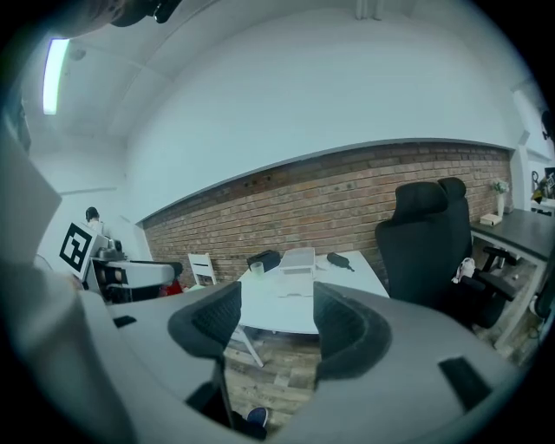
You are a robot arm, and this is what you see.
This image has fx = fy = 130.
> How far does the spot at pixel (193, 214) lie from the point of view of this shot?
roughly 1213mm
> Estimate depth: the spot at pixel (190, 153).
roughly 925mm
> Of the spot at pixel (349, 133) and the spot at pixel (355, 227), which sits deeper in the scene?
the spot at pixel (355, 227)
